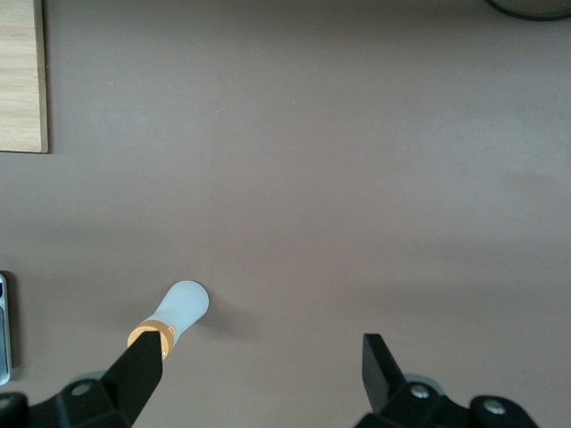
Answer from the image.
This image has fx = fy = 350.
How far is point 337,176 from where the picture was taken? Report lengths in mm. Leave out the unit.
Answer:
547
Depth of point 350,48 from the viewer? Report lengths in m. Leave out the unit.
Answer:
0.520
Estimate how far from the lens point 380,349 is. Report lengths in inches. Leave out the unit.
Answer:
5.1
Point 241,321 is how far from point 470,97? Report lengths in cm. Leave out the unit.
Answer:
51.2
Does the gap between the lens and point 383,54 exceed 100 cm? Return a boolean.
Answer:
False
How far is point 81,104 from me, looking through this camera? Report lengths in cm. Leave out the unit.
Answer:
54.8
